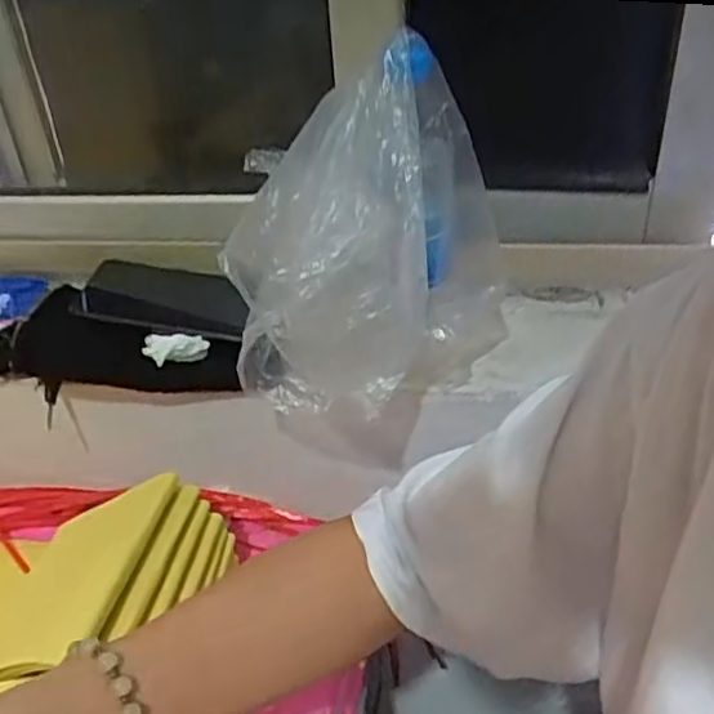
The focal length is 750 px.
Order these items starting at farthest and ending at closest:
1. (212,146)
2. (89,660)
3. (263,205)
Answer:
(212,146)
(263,205)
(89,660)

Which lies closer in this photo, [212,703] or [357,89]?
[212,703]

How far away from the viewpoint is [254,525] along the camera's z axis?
61.6 centimetres

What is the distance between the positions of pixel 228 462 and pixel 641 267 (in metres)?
0.38

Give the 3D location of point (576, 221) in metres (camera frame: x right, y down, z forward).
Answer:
(0.164, -0.102, 0.564)

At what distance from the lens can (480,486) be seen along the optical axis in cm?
34.6

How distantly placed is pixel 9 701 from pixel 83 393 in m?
0.34

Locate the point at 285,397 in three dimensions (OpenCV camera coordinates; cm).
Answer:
(-4.7, 2.7, 49.9)

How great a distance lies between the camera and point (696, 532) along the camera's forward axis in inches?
10.30

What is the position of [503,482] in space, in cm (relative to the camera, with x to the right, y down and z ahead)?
(6.5, 5.6, 33.6)

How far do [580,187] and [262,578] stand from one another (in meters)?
0.37

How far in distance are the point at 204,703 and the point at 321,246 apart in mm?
244

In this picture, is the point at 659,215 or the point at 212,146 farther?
the point at 212,146

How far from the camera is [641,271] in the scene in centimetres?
58.4

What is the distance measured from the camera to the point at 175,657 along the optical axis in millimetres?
314

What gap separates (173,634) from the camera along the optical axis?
1.045 feet

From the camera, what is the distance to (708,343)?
10.78 inches

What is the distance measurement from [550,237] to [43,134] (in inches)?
20.31

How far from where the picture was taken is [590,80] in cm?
53.0

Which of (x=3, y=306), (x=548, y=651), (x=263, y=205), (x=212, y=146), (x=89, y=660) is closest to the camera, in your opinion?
(x=89, y=660)

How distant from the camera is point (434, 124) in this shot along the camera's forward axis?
1.528 ft

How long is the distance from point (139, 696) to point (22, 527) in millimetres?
374

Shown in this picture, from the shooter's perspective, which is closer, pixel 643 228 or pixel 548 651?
pixel 548 651
